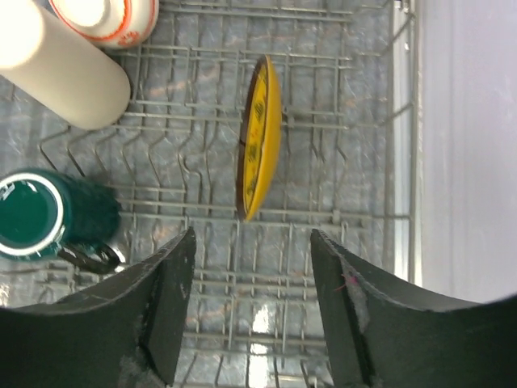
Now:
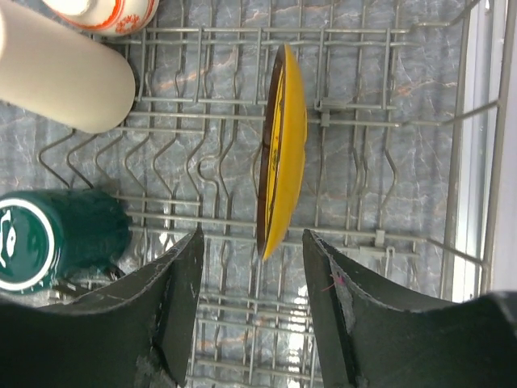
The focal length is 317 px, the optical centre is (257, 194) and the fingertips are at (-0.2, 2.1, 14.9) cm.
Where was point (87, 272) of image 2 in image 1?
[82, 248]
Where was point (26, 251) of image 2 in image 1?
[32, 220]
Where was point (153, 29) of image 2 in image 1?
[147, 45]
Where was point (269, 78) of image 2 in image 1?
[246, 89]
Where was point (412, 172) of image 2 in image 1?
[359, 165]
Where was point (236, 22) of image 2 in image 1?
[218, 44]
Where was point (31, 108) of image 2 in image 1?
[45, 101]
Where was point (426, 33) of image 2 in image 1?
[364, 61]
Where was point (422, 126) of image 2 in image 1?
[365, 129]
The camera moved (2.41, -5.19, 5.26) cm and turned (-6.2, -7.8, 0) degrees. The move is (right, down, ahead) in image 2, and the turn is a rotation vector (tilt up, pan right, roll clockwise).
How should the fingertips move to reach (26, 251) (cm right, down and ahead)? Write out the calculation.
In image 1: (32, 220)
Lens distortion: small
Corrected for the turn = (32, 220) rotated by (6.2, 7.8, 0) degrees = (92, 185)
Disparity in x = 92 - 26 = 66 px
Pixels from centre = 92 - 257 = -165 px
Depth = (focal length · move right - pixels from centre · move ahead) / disparity = (317 · 2.41 - (-165) · 5.26) / 66 = (763.97 - (-867.9)) / 66 = 1631.87 / 66 = 24.7 cm
Right of the camera ≈ -18.3 cm
Down from the camera ≈ 4.5 cm
From the fingertips = (right, down, depth) - fingertips = (-18.3, 4.5, 24.7) - (-0.2, 2.1, 14.9) = (-18.1, 2.4, 9.8) cm
Would the fingertips close on that exact spot? no
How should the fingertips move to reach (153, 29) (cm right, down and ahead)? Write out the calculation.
In image 1: (147, 45)
Lens distortion: small
Corrected for the turn = (147, 45) rotated by (6.2, 7.8, 0) degrees = (189, 7)
Disparity in x = 189 - 153 = 36 px
Pixels from centre = 189 - 257 = -68 px
Depth = (focal length · move right - pixels from centre · move ahead) / disparity = (317 · 2.41 - (-68) · 5.26) / 36 = (763.97 - (-357.68)) / 36 = 1121.65 / 36 = 31.2 cm
Right of the camera ≈ -10.3 cm
Down from the camera ≈ -16.5 cm
From the fingertips = (right, down, depth) - fingertips = (-10.3, -16.5, 31.2) - (-0.2, 2.1, 14.9) = (-10.1, -18.6, 16.3) cm
Would the fingertips close on that exact spot? no
